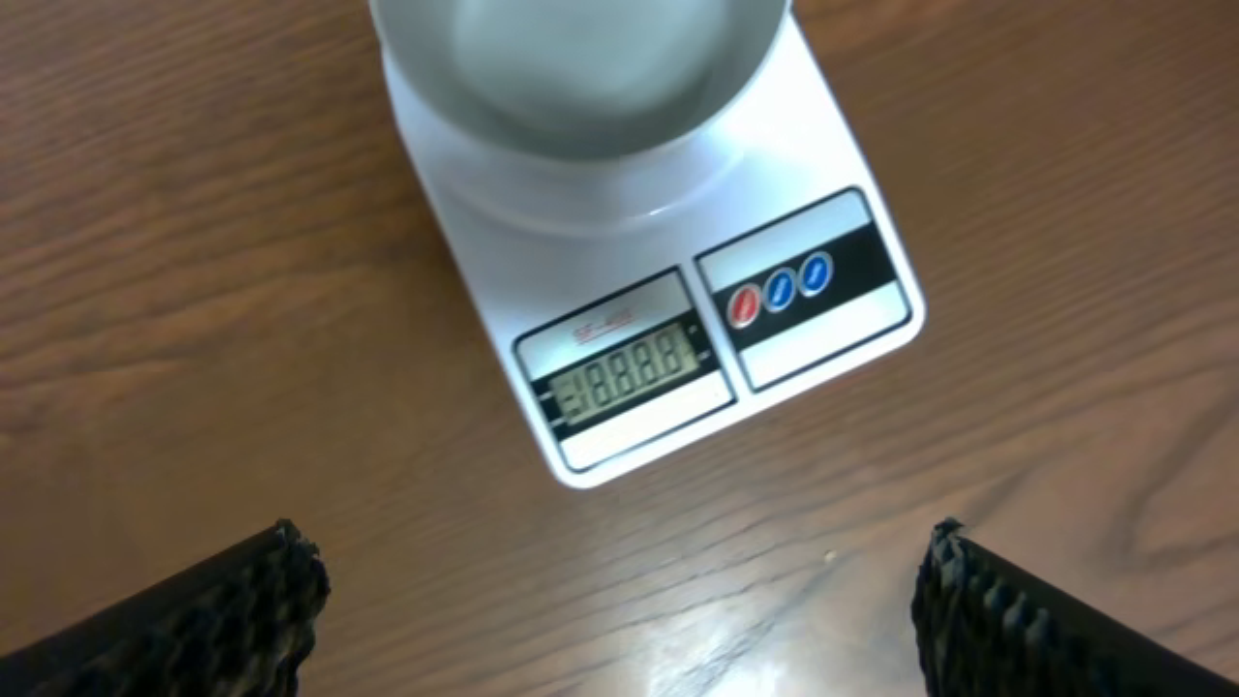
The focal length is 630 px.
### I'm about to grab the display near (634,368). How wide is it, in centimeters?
1.8 centimetres

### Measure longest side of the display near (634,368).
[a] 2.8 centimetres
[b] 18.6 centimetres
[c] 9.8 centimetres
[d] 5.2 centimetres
[d]

